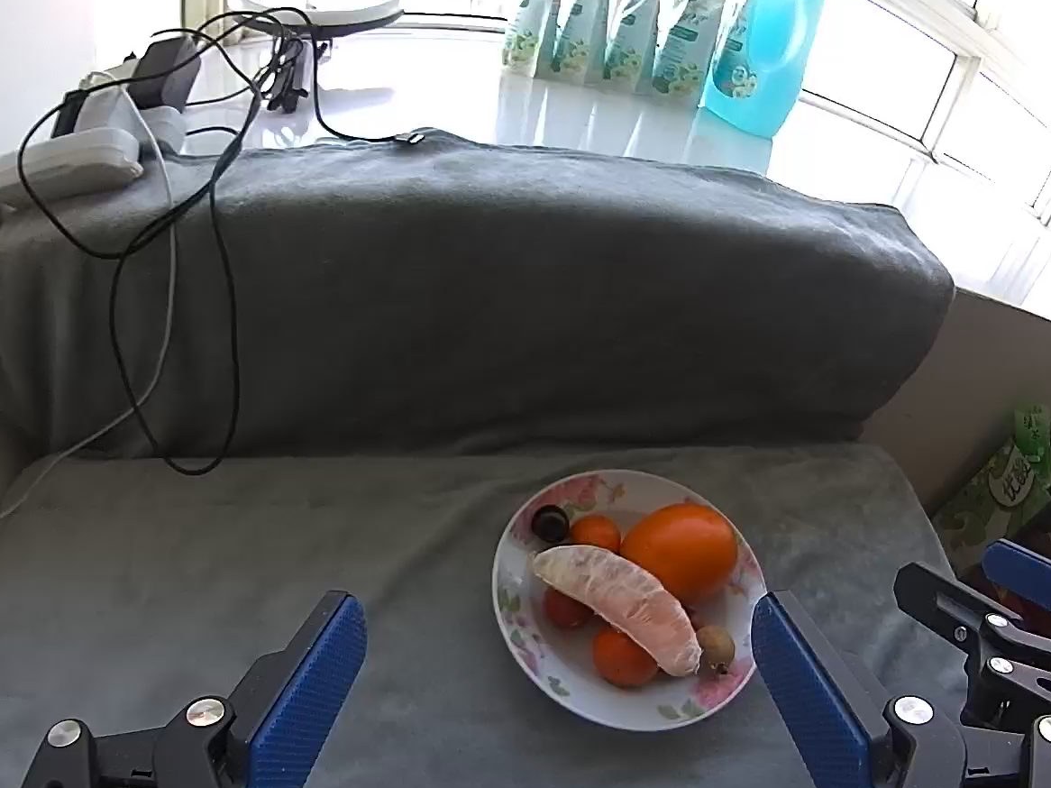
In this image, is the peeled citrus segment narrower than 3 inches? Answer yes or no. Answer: yes
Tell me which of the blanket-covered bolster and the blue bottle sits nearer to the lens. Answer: the blanket-covered bolster
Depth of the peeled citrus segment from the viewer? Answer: 11.6 inches
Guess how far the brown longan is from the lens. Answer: 11.8 inches
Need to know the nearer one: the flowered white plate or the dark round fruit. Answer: the flowered white plate
